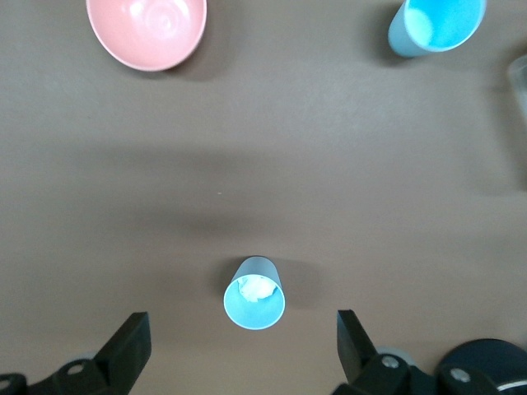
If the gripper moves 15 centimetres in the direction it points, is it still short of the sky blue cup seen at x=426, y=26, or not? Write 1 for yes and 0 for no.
1
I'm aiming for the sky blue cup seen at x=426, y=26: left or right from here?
right
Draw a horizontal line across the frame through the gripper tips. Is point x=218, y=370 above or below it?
below
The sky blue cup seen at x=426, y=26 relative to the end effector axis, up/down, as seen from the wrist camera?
24.2 centimetres up
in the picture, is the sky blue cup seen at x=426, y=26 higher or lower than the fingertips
higher
